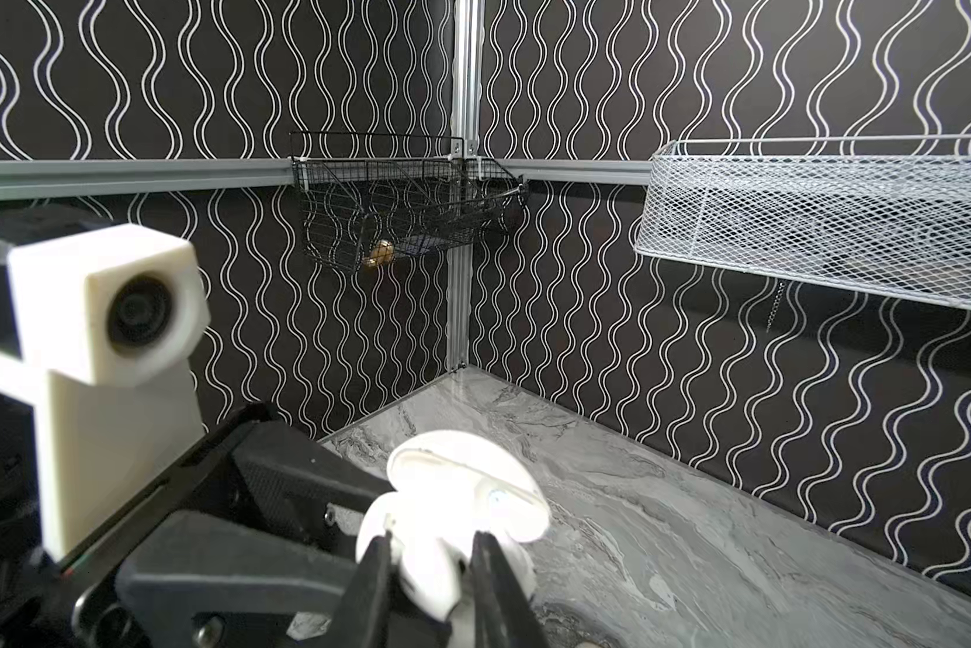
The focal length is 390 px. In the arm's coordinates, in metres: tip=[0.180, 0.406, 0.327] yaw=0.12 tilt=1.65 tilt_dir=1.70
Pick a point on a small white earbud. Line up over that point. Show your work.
Small white earbud: at (430, 558)
Going straight down, the gripper lands at: (428, 560)
Error right in the picture ≈ 0.000 m
Error up in the picture ≈ 0.000 m
Picture right, in the arm's axes = (cos(yaw), sin(yaw)) = (cos(0.12), sin(0.12)) = (0.993, 0.120)
Picture up, in the arm's axes = (-sin(yaw), cos(yaw)) = (-0.120, 0.993)
Move = error right × picture right + error up × picture up = 0.000 × (0.993, 0.120) + 0.000 × (-0.120, 0.993) = (0.000, 0.000) m
Target = tip + move = (0.180, 0.406) + (0.000, 0.000) = (0.180, 0.406) m
Length of the move = √(0.000² + 0.000²) = 0.000 m
Lined up before the move (within 0.02 m)? 0.000 < 0.02, so yes
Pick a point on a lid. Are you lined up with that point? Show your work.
Lid: at (456, 474)
Going straight down, the gripper lands at: (428, 560)
Error right in the picture ≈ 0.007 m
Error up in the picture ≈ 0.020 m
Picture right, in the arm's axes = (cos(yaw), sin(yaw)) = (cos(0.12), sin(0.12)) = (0.993, 0.120)
Picture up, in the arm's axes = (-sin(yaw), cos(yaw)) = (-0.120, 0.993)
Move = error right × picture right + error up × picture up = 0.007 × (0.993, 0.120) + 0.020 × (-0.120, 0.993) = (0.005, 0.021) m
Target = tip + move = (0.180, 0.406) + (0.005, 0.021) = (0.185, 0.427) m
Length of the move = √(0.005² + 0.021²) = 0.022 m
Lined up (within 0.02 m)? 0.022 ≥ 0.02, so no
